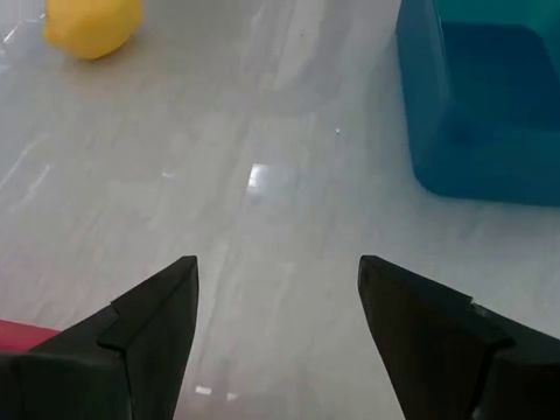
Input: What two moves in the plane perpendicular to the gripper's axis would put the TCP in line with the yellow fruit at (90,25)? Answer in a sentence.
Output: Pointing the fingers straight at the yellow fruit at (90,25) calls for a shift of 11.4 centimetres left and 8.9 centimetres up.
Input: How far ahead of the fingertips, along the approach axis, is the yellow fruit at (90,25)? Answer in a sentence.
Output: In the pointing direction, the distance still to close between the jaws and the yellow fruit at (90,25) is 18.2 centimetres.
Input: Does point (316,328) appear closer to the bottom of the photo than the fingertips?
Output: Yes.
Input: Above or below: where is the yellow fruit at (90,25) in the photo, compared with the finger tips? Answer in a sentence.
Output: The yellow fruit at (90,25) appears above the finger tips in the photo.
